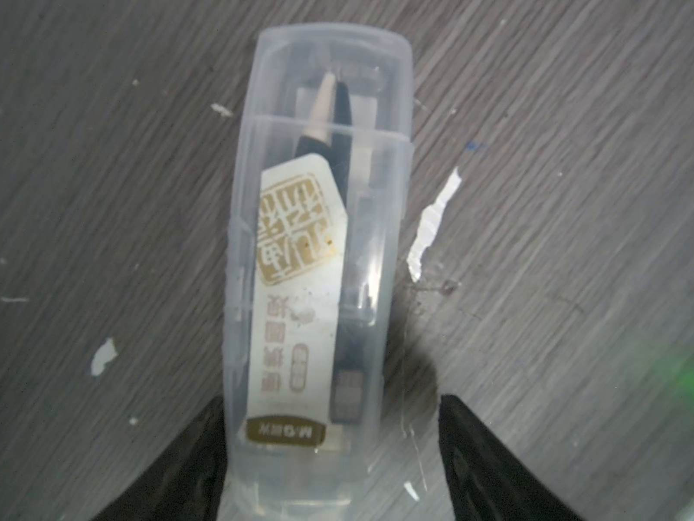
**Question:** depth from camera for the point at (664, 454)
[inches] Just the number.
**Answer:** 4.7

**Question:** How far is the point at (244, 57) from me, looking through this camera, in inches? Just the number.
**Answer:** 3.1

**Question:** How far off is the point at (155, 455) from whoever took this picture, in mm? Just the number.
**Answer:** 95

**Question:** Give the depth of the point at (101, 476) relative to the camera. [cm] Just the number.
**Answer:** 9.4

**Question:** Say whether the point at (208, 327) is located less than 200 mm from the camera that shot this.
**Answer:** yes

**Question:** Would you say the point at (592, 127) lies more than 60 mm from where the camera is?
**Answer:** yes

